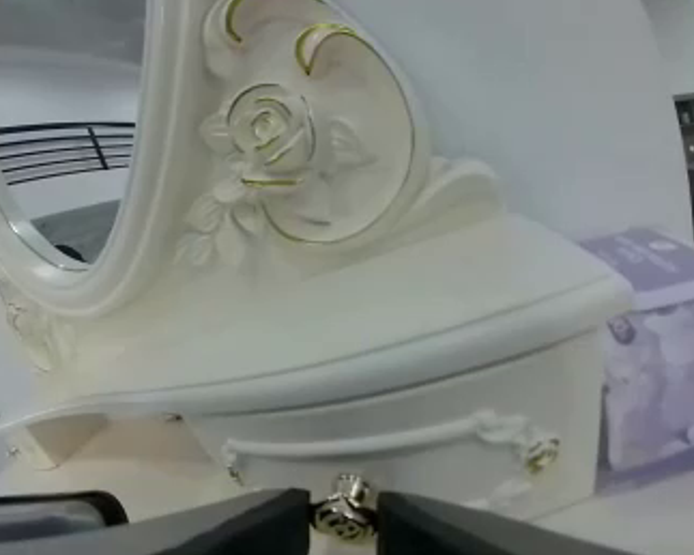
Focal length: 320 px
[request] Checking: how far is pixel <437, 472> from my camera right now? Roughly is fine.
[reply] Around 10 cm
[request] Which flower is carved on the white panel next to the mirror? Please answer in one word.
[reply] Rose
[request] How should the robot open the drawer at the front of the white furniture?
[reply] It should grip the ornate metallic knob firmly and pull it straight outward with gentle, steady force.
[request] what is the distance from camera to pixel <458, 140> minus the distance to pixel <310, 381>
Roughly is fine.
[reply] Around 12 cm
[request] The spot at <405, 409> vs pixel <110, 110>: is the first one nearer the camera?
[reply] Yes
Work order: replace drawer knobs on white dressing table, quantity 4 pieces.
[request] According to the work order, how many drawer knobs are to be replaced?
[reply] The work order calls for 4 pieces to be replaced.
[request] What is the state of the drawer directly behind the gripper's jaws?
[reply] Shut
